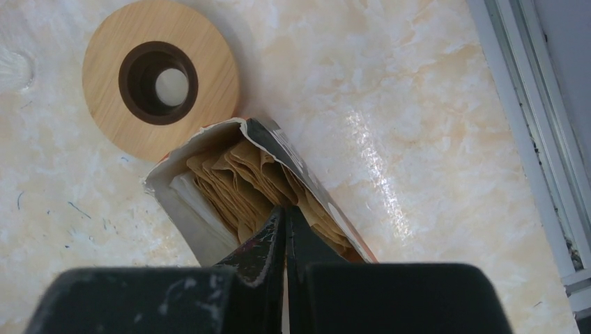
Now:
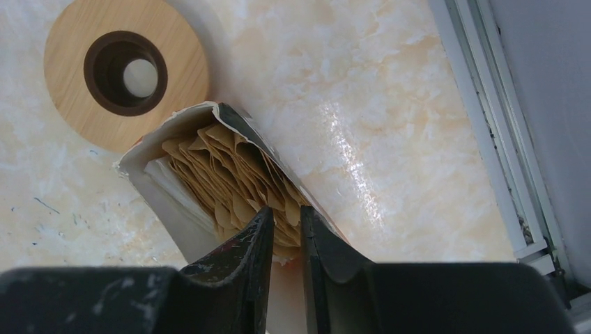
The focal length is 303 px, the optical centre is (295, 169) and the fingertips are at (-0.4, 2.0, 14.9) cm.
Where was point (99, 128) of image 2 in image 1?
[130, 136]
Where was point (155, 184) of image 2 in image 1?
[180, 199]
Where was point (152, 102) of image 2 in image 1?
[183, 111]
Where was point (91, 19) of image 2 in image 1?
[127, 30]
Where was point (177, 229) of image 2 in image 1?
[201, 246]
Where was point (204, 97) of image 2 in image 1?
[233, 107]
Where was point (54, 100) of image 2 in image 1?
[90, 108]
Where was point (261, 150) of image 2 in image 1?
[288, 169]
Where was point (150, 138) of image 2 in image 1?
[176, 154]
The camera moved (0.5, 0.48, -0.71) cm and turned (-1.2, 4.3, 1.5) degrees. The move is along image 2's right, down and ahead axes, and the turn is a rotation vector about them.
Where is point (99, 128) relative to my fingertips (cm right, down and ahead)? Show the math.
Same point in image 1: (130, 136)
Lens distortion: small
Corrected for the turn = (130, 136) rotated by (1.2, -4.3, -1.5) degrees = (98, 133)
Shift in y = 133 - 128 = 5 px, too small to triangulate
Estimated depth ≈ 22.9 cm
Right of the camera ≈ -15.1 cm
Down from the camera ≈ -3.1 cm
From the fingertips = (right, down, depth) - fingertips = (-15.1, -3.1, 22.9) - (-0.4, 2.0, 14.9) = (-14.7, -5.1, 8.0) cm
Would the fingertips close on that exact spot? no
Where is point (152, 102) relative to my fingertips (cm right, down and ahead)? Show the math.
Same point in image 1: (183, 111)
Lens distortion: small
Corrected for the turn = (183, 111) rotated by (1.2, -4.3, -1.5) degrees = (154, 106)
Shift in y = 106 - 102 = 4 px, too small to triangulate
Estimated depth ≈ 22.9 cm
Right of the camera = (x - centre x) · depth / focal length = (152 - 295) · 22.9 / 303 = -10.8 cm
Down from the camera = (y - centre y) · depth / focal length = (102 - 169) · 22.9 / 303 = -5.1 cm
From the fingertips = (right, down, depth) - fingertips = (-10.8, -5.1, 22.9) - (-0.4, 2.0, 14.9) = (-10.4, -7.1, 8.0) cm
Would the fingertips close on that exact spot? no
